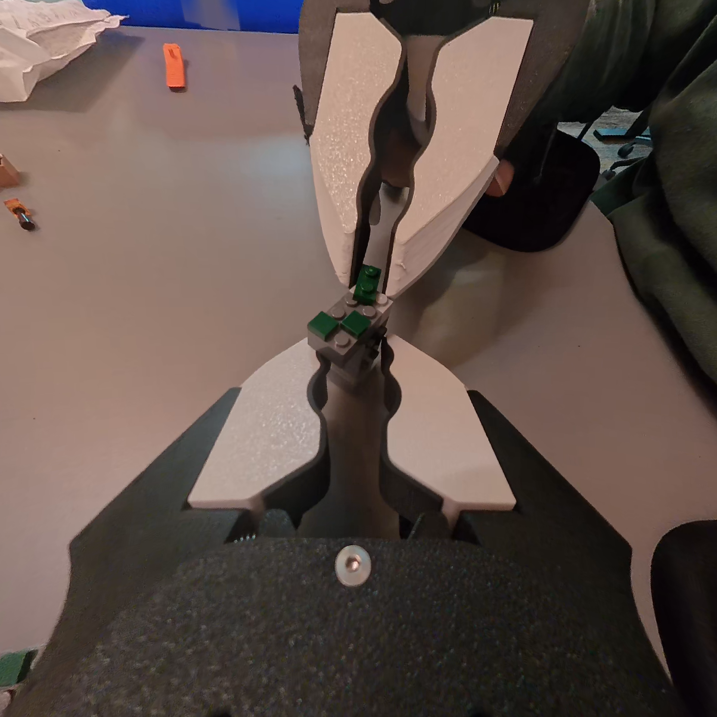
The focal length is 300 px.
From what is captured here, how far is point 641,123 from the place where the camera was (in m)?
1.95

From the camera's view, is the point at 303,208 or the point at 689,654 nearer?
the point at 689,654

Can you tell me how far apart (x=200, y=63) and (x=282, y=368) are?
0.42 m

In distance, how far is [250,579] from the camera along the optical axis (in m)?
0.05

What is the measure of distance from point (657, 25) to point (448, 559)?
1.271 feet

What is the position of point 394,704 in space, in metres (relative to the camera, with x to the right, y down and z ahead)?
(0.004, 0.042, 0.036)

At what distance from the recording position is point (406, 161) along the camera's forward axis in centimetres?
15.4

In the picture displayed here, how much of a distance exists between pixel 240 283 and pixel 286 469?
160 mm

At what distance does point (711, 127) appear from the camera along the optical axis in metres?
0.18

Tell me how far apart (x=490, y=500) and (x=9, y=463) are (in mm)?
199

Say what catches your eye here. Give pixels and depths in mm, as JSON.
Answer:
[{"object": "small grey lego sub-assembly", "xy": [351, 329], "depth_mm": 102}, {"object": "dark green two-stud plate", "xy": [368, 281], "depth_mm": 111}, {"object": "white paper bag", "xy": [42, 39], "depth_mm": 262}, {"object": "grey table", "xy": [155, 310], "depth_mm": 180}, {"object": "orange brick separator", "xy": [174, 66], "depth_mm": 303}]

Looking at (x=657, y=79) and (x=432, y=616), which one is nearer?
(x=432, y=616)

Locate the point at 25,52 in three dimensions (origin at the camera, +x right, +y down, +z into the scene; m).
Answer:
(-0.265, -0.243, 0.239)

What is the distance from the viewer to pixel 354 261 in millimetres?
112

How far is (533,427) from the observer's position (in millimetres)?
170

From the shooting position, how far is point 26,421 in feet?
0.47

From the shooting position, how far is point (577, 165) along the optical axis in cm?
26.9

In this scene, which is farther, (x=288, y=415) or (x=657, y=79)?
(x=657, y=79)
